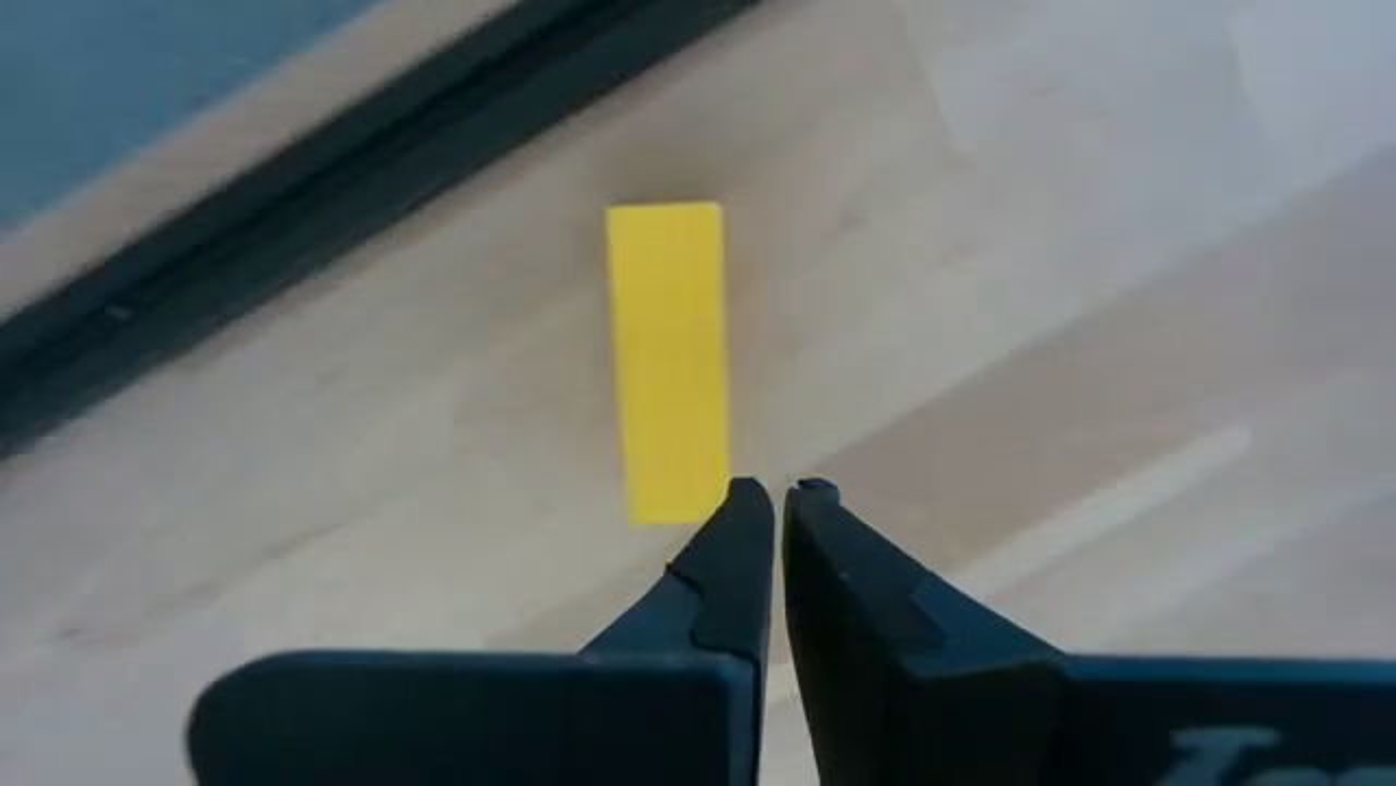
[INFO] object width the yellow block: 2.4cm
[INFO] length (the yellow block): 7.1cm
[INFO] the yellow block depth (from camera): 14.8cm
